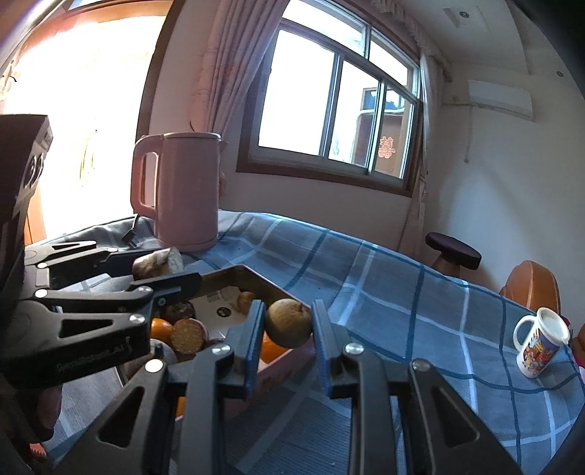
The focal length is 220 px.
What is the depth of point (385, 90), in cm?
142.2
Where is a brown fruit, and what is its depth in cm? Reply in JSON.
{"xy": [289, 327], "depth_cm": 10.6}
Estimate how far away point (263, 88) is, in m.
0.98
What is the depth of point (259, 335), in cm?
9.5
